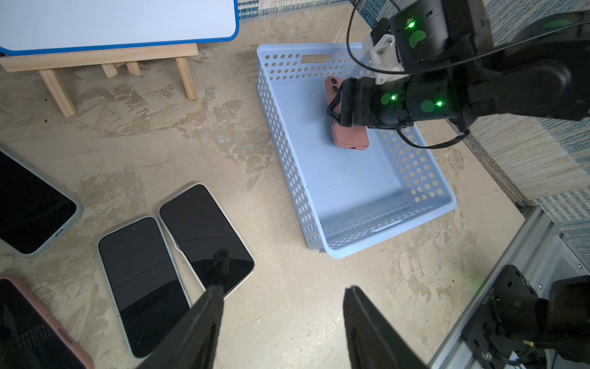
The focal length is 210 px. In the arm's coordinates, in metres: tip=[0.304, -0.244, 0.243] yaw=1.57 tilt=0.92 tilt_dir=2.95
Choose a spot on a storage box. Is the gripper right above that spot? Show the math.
Storage box: pixel (363, 184)
Spot straight below the gripper: (248, 285)
Offset right in the picture ≈ 0.204 m
Offset up in the picture ≈ 0.160 m
Picture right, in the arm's axes = (cos(yaw), sin(yaw)) = (cos(1.57), sin(1.57)) = (0.001, 1.000)
Picture up, in the arm's axes = (-sin(yaw), cos(yaw)) = (-1.000, 0.001)
Move = offset right × picture right + offset up × picture up = 0.204 × (0.001, 1.000) + 0.160 × (-1.000, 0.001) = (-0.160, 0.204) m
New position = tip + move = (0.304, -0.244) + (-0.160, 0.204) = (0.144, -0.040) m
Length of the move = √((-0.160)² + 0.204²) = 0.259 m
Lined up (within 0.02 m)? 0.259 ≥ 0.02, so no
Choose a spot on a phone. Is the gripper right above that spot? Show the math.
Phone: pixel (349, 137)
Spot straight below the gripper: (248, 285)
Offset right in the picture ≈ 0.164 m
Offset up in the picture ≈ 0.228 m
Picture right, in the arm's axes = (cos(yaw), sin(yaw)) = (cos(1.57), sin(1.57)) = (0.001, 1.000)
Picture up, in the arm's axes = (-sin(yaw), cos(yaw)) = (-1.000, 0.001)
Move = offset right × picture right + offset up × picture up = 0.164 × (0.001, 1.000) + 0.228 × (-1.000, 0.001) = (-0.228, 0.164) m
New position = tip + move = (0.304, -0.244) + (-0.228, 0.164) = (0.076, -0.080) m
Length of the move = √((-0.228)² + 0.164²) = 0.281 m
Lined up (within 0.02 m)? 0.281 ≥ 0.02, so no
